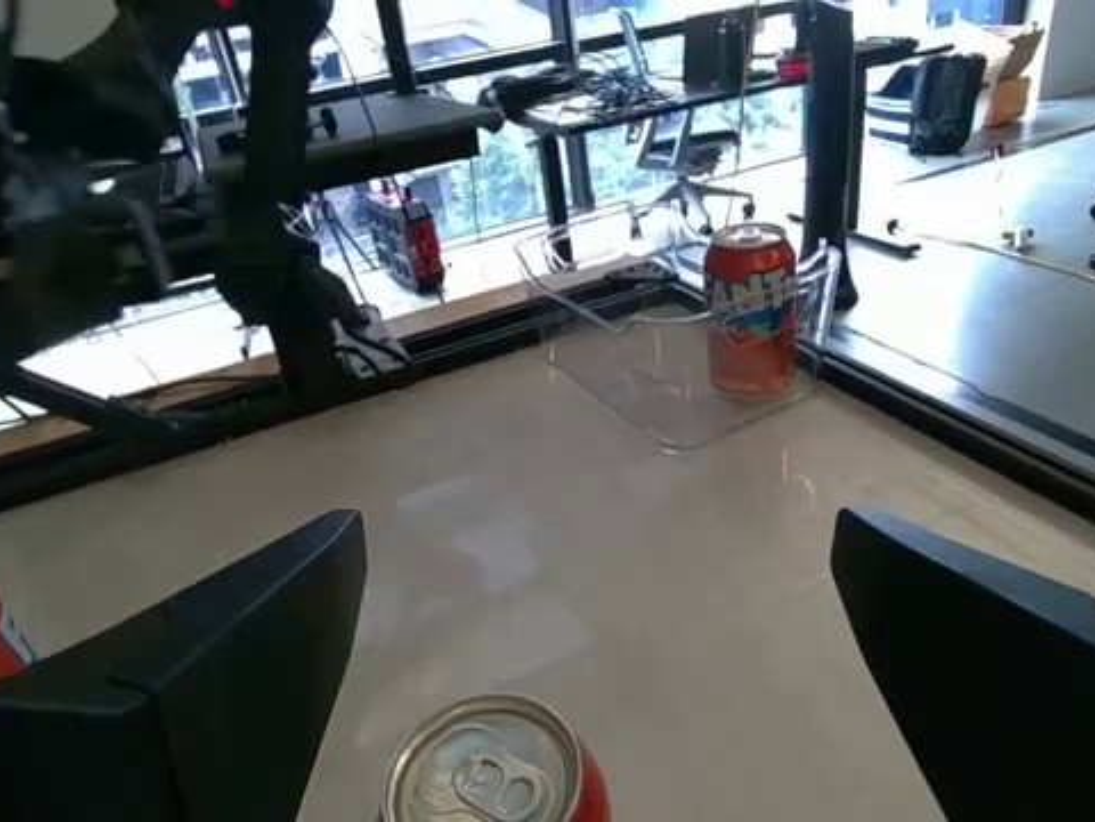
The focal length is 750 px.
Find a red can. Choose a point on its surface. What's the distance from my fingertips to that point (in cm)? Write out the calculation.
Where the fingertips would meet: pixel (611, 537), depth ≈ 10.9 cm
Red can: pixel (749, 266), depth ≈ 51.6 cm
Ahead = object depth − fingertip depth = 51.6 − 10.9 = 40.7 cm
Right of the fingertips ≈ 13.5 cm
Down from the fingertips ≈ -11.9 cm
Total distance = √(ahead² + right² + down²) = √(40.7² + 13.5² + (-11.9)²) = 44.5 cm
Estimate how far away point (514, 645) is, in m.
0.402
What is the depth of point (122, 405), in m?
0.630
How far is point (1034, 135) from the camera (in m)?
4.228
